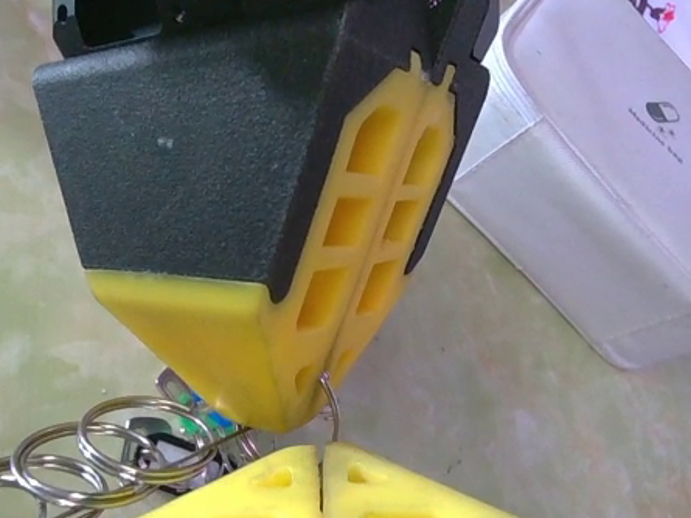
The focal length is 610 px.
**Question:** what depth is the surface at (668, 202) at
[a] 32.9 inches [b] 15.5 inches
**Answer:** b

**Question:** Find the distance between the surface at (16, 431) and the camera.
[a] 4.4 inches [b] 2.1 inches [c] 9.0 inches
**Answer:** c

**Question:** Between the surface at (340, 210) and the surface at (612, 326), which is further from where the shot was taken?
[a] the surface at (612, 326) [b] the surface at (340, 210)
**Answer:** a

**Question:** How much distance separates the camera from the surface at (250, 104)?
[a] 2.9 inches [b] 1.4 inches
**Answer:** a

